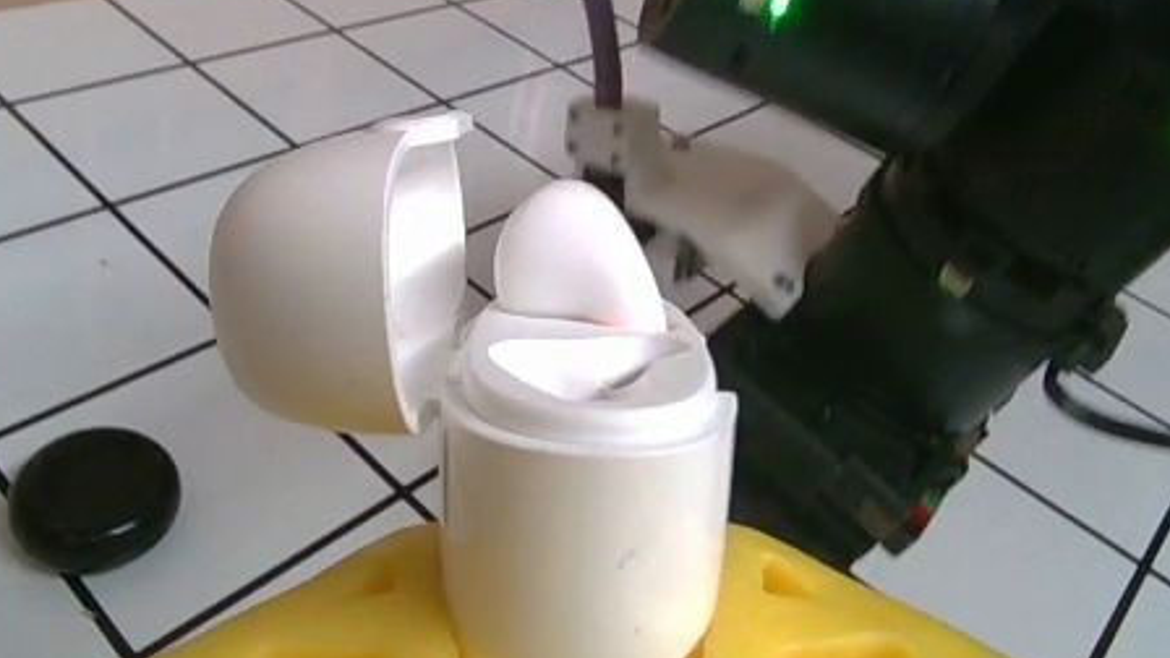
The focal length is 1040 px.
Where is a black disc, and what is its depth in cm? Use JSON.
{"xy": [95, 500], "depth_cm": 30.9}
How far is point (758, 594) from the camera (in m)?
0.08
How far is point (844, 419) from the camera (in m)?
0.24
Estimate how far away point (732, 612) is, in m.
0.07
